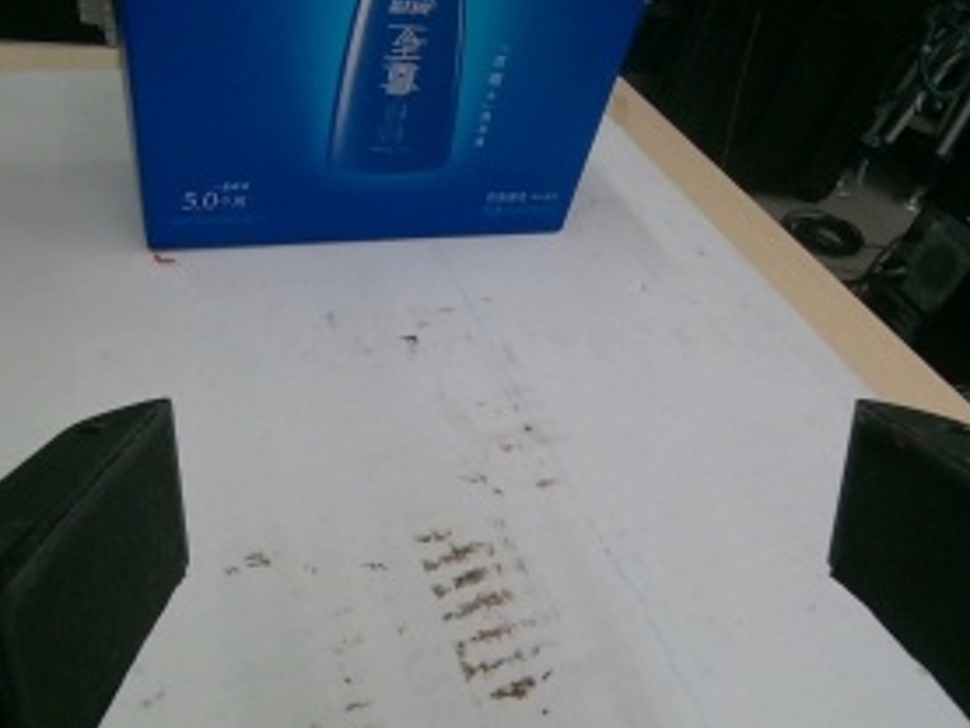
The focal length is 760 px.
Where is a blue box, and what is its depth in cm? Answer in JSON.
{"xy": [369, 103], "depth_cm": 37.3}
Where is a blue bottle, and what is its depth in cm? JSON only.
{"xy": [404, 50], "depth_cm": 36.0}
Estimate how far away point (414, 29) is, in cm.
35.4
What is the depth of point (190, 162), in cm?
36.7
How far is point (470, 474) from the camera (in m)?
0.33
